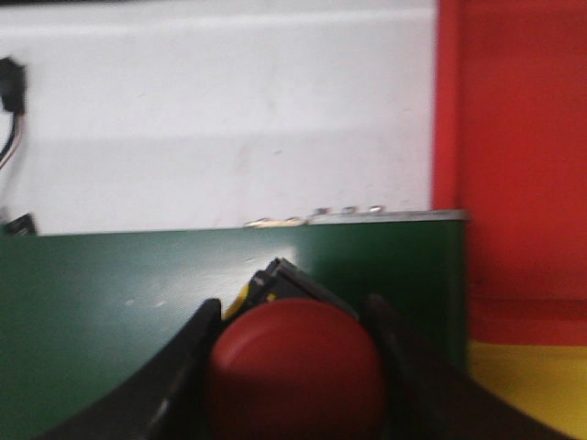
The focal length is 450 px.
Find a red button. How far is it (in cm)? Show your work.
Location: (293, 371)
Endpoints: (207, 368), (381, 368)
Size in pixels = 381 - 207 = 174 px
Actual size ~ 3.4 cm
Distance = focal length * actual size / size in pixels = 450 * 3.4 / 174 = 8.8 cm
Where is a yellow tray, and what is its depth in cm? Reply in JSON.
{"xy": [527, 379], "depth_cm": 26.7}
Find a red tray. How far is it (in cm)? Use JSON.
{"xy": [523, 148], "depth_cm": 29.3}
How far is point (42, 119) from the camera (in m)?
0.327
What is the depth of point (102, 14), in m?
0.336
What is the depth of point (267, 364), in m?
0.084
